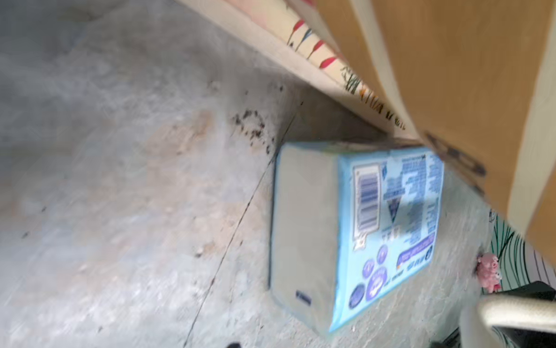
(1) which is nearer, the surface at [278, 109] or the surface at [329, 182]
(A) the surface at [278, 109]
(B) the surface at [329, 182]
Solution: B
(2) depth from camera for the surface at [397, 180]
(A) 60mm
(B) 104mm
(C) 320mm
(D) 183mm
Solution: D
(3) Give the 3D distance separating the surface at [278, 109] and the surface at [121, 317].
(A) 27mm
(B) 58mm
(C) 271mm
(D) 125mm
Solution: D
